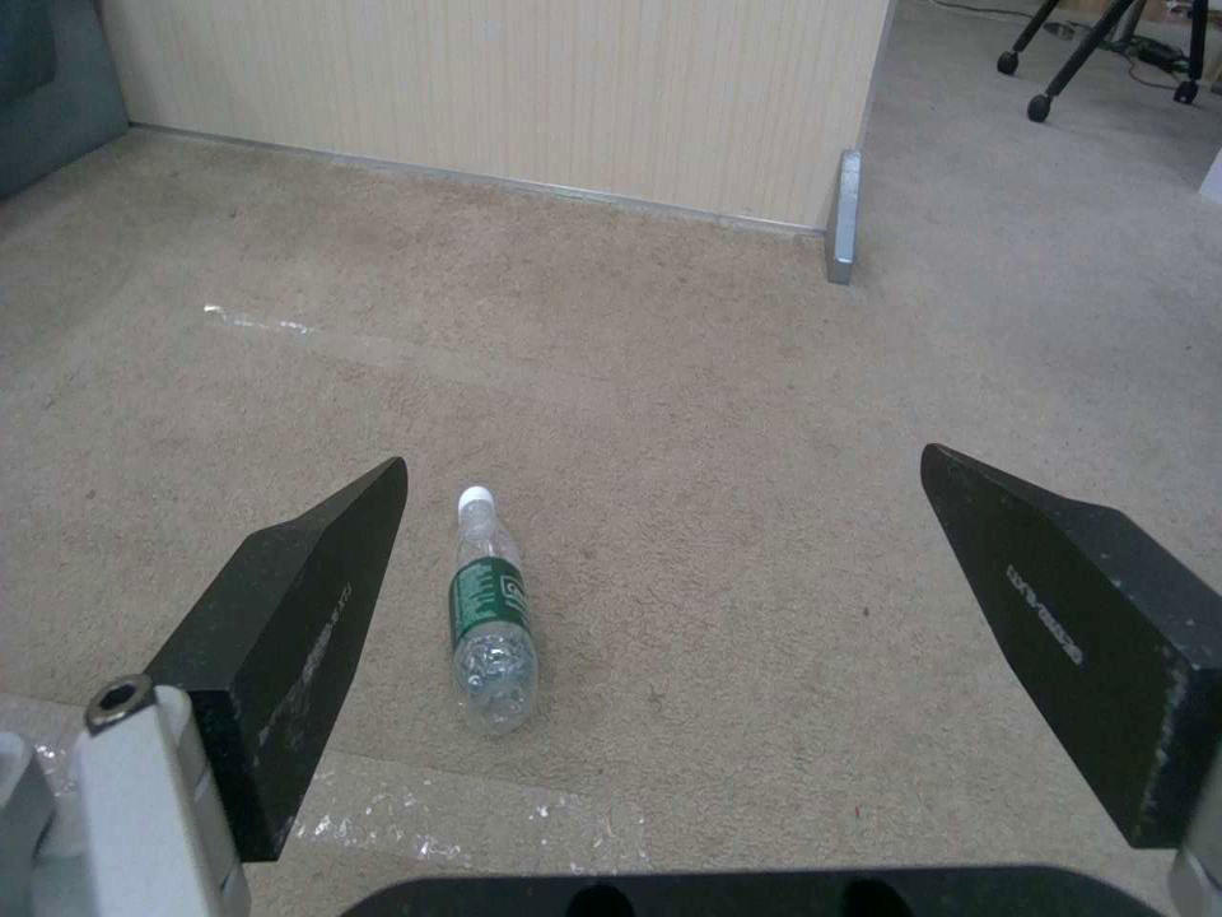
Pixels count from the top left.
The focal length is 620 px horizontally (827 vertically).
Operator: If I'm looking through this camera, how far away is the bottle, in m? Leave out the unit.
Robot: 0.445
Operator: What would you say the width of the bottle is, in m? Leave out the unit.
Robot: 0.059
